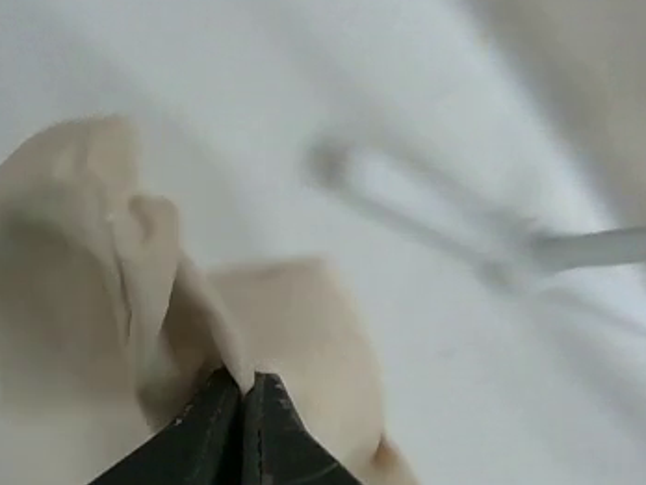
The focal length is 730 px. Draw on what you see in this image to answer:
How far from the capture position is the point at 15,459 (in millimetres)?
348

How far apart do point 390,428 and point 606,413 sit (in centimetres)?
23.2

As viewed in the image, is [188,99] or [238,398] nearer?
[238,398]

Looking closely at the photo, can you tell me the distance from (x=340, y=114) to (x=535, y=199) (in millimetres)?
190

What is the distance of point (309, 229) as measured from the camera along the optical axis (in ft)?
1.507

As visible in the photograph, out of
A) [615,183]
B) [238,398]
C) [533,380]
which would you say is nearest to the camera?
[238,398]

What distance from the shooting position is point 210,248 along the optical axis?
0.420 metres

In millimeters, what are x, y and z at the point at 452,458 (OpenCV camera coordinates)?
(90, 151, 502)

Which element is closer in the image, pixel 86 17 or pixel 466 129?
pixel 86 17

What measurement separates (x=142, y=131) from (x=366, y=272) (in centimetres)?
17.0

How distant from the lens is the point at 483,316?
539 millimetres

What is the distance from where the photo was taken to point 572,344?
590mm

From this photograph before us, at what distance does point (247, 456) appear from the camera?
9.9cm

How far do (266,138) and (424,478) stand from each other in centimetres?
24.8

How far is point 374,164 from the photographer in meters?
0.471

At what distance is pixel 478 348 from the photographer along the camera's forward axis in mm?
532

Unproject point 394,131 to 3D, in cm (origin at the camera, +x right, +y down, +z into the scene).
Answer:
(4.9, -7.6, 51.5)

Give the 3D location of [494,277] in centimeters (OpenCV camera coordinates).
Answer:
(12.8, 2.7, 55.0)

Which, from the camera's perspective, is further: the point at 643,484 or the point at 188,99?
the point at 643,484

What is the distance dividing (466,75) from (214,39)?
0.209 m

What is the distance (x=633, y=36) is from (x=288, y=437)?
523mm

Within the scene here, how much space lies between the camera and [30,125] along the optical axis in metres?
0.377

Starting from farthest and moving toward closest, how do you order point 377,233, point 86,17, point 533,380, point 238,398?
point 533,380 → point 377,233 → point 86,17 → point 238,398
